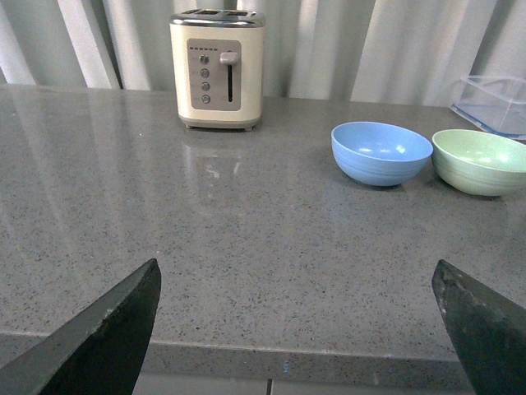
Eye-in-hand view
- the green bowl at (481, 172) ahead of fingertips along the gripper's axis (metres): 0.27
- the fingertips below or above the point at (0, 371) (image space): above
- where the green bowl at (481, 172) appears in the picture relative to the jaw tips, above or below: above
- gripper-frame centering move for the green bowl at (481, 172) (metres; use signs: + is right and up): [0.25, -0.09]
